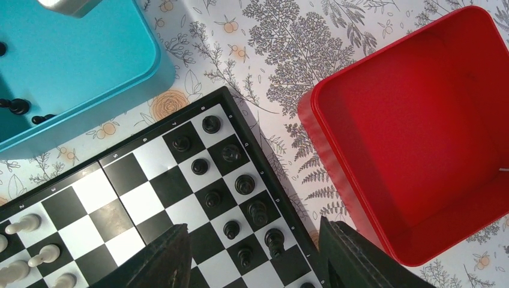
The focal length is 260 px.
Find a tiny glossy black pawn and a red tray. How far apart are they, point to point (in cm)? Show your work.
Tiny glossy black pawn: at (198, 165), depth ≈ 24.6 cm
Red tray: at (403, 117), depth ≈ 28.0 cm
Gap across the image ≈ 22.1 cm
Depth gap = 28.0 − 24.6 = 3.4 cm
Distance = √(gap across the image² + depth gap²) = √(22.1² + 3.4²) = 22.4 cm
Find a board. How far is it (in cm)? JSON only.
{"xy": [107, 207], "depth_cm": 24.4}
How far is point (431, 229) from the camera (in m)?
0.26
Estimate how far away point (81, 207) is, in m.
0.24
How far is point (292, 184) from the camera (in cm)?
27.4
